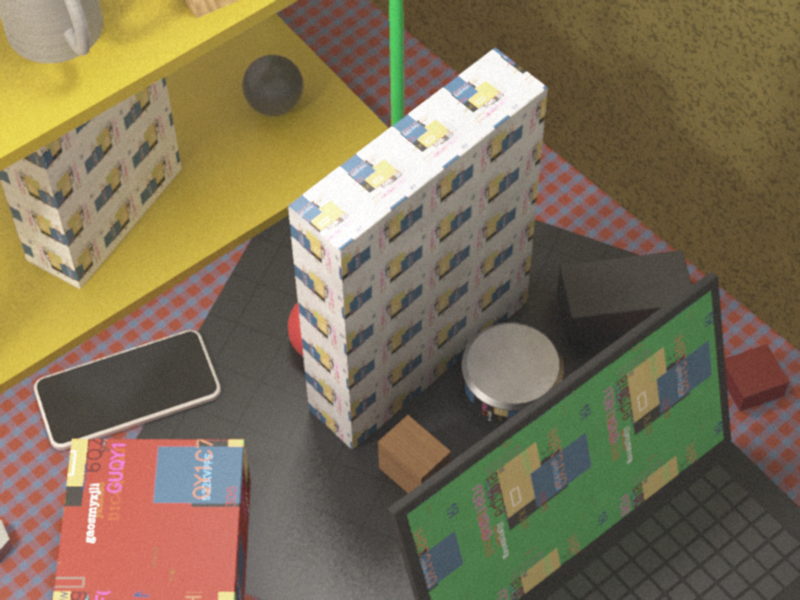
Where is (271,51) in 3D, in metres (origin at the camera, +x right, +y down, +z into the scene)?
(-0.122, -0.237, 1.710)

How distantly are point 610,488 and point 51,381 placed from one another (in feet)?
1.58

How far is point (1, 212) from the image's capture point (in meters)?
1.61

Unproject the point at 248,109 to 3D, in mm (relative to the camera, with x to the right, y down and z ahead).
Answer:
(-141, -177, 1672)

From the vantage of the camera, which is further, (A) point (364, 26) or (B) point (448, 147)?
(A) point (364, 26)

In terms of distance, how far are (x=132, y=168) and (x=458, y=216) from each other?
342mm

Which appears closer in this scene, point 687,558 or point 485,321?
point 687,558

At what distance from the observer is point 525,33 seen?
1.99 metres

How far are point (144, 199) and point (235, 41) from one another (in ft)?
0.69

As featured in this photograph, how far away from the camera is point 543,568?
1398mm

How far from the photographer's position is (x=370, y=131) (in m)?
1.66

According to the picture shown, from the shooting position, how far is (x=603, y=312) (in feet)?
4.96

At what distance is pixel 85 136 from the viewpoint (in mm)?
1450

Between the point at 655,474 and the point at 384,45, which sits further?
the point at 384,45

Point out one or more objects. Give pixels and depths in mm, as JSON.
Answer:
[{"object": "phone", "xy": [127, 389], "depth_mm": 1516}, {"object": "ball", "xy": [272, 85], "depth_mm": 1622}]

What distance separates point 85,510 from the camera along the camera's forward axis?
138.2cm

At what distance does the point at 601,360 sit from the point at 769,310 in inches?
27.05

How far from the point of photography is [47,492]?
4.836 ft
